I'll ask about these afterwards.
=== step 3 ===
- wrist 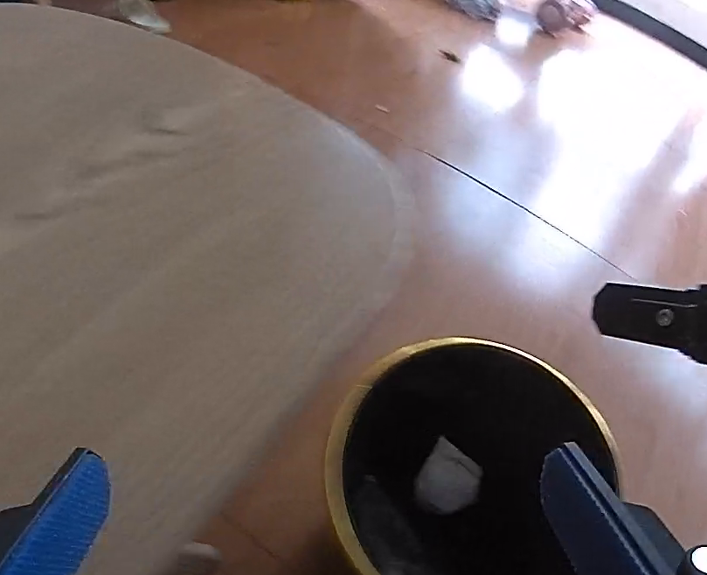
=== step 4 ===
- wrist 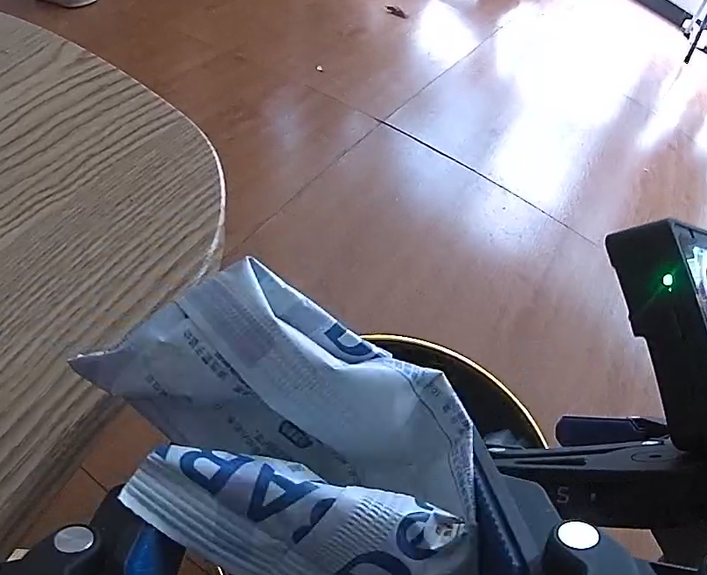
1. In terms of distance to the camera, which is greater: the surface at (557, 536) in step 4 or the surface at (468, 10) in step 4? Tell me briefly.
I think the surface at (468, 10) in step 4.
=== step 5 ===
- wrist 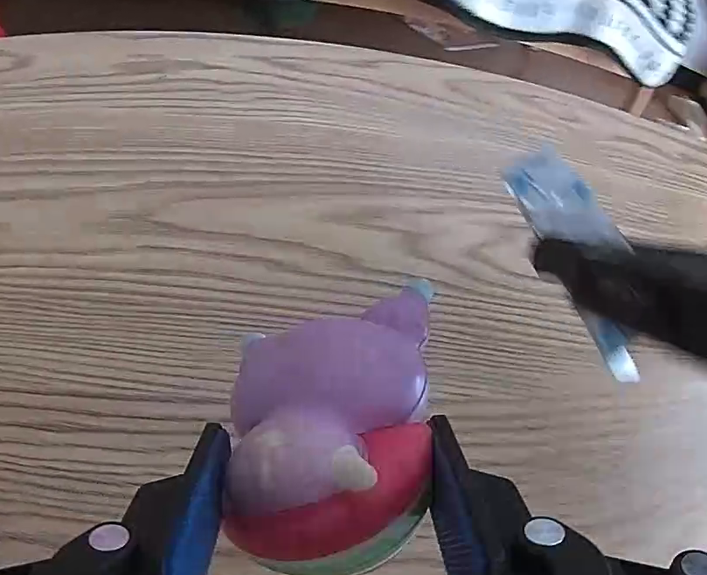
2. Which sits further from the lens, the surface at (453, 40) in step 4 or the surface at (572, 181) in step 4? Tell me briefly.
That's the surface at (453, 40) in step 4.
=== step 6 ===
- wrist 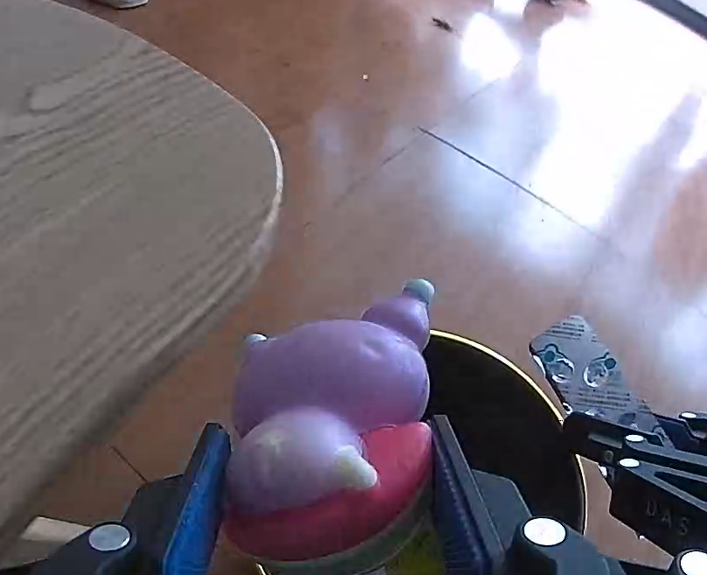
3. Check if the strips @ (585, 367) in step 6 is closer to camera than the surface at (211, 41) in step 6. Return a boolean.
true
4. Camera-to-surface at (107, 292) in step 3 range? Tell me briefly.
That's 19.3 cm.
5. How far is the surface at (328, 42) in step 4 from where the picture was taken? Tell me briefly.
That's 119.0 cm.
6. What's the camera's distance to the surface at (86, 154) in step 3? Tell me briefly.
Looks like 24.7 cm.
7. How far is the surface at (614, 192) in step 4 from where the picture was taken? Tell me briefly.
Around 104.7 cm.
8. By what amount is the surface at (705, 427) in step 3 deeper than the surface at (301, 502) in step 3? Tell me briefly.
16.8 cm.
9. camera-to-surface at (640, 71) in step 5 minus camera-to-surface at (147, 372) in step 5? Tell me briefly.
The gap is 77.8 cm.
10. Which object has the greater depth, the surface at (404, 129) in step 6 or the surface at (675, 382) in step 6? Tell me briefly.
The surface at (404, 129) in step 6 is deeper.
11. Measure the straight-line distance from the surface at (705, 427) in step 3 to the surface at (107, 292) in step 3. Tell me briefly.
That's roughly 92.1 cm.
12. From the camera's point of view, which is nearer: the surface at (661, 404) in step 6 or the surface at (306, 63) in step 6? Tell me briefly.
The surface at (661, 404) in step 6 is the nearer one.
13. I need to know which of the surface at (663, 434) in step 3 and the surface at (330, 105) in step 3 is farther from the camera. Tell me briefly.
That's the surface at (330, 105) in step 3.
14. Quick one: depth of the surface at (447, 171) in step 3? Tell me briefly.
Roughly 106.9 cm from the viewpoint.
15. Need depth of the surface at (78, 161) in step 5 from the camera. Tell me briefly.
Its depth is about 25.6 cm.
